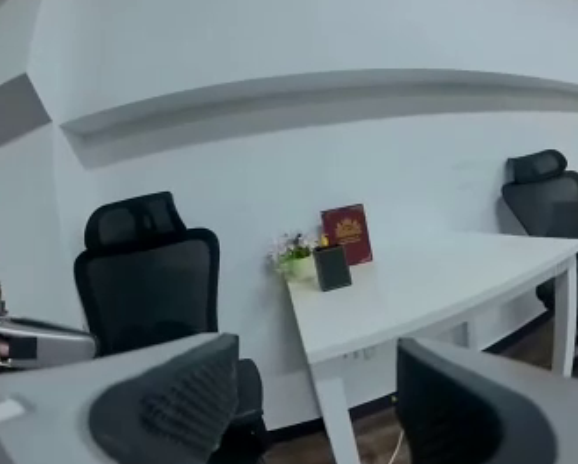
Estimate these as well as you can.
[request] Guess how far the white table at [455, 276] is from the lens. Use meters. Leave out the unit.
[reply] 0.586
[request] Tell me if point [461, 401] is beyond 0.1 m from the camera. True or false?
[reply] False.
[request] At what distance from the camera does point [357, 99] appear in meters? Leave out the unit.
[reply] 1.033
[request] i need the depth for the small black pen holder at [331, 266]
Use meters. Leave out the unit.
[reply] 0.736
